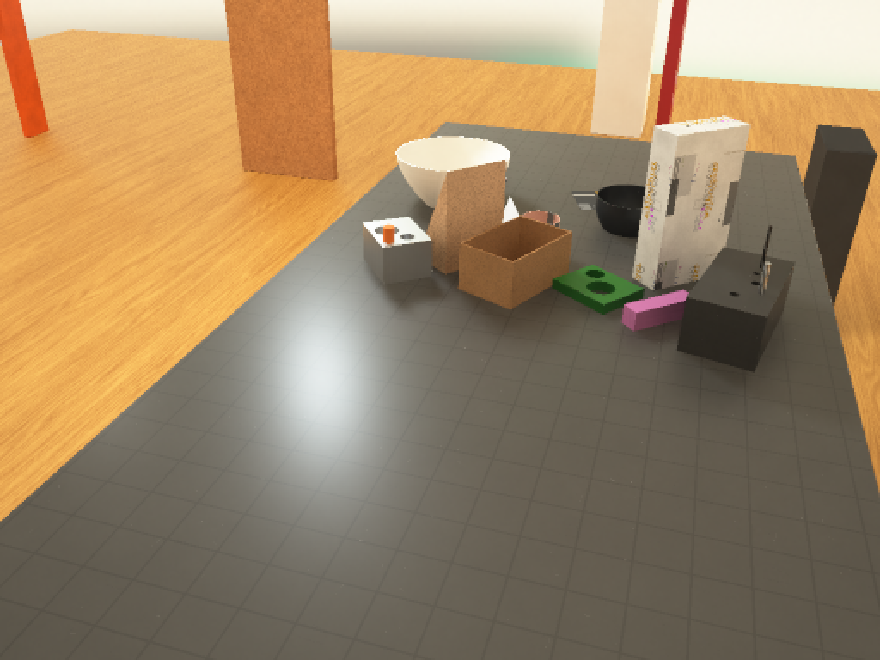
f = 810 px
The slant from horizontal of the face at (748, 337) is 90°.
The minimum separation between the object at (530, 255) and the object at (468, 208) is 0.018 m.
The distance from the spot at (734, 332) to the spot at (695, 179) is 0.222 m.
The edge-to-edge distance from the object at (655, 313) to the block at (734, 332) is 0.007 m.
